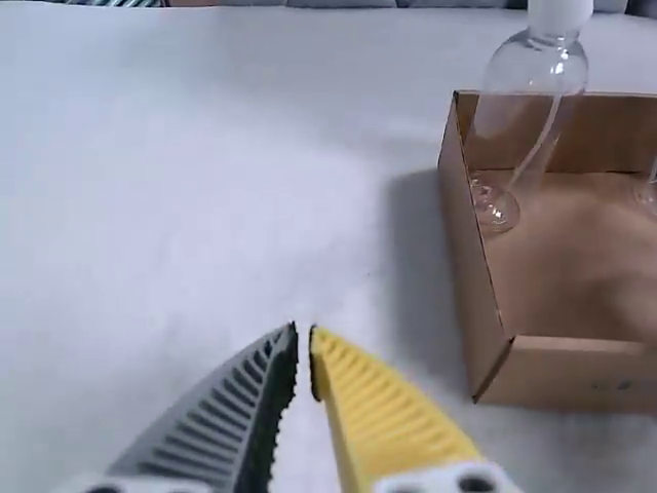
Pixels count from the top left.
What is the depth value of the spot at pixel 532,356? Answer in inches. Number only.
6.4

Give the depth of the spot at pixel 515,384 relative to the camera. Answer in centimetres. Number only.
18.0

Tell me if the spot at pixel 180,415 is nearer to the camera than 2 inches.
nope

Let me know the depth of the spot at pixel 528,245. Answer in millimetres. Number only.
252

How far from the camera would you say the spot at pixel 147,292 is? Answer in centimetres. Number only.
23.7

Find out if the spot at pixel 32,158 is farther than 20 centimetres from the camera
yep

